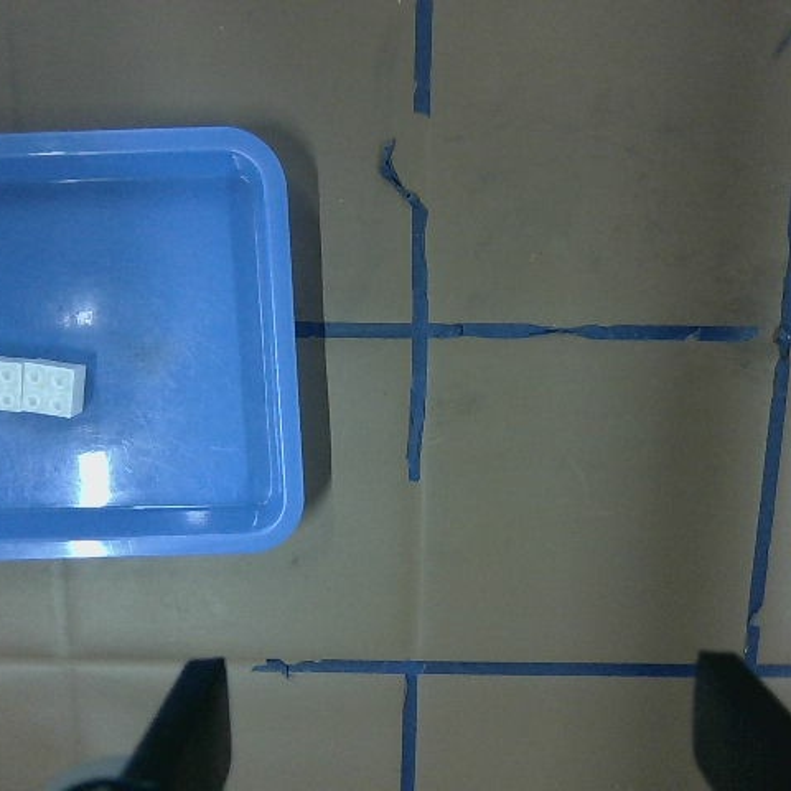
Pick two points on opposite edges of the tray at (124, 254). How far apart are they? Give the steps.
Actual span ≈ 26.4 cm
Edge pixels: (75, 133), (87, 556)
Apparent span = √((87 − 75)² + (556 − 133)²) = 423 px
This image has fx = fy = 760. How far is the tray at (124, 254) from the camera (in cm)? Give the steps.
Distance = focal length × actual span ÷ apparent span = 760 × 26.4 ÷ 423 = 47.4 cm
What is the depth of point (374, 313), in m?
0.494
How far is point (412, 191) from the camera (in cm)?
48.0
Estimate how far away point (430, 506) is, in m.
0.517
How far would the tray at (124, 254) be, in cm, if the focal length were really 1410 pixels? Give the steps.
Distance = focal length × actual span ÷ apparent span = 1410 × 26.4 ÷ 423 = 88.0 cm
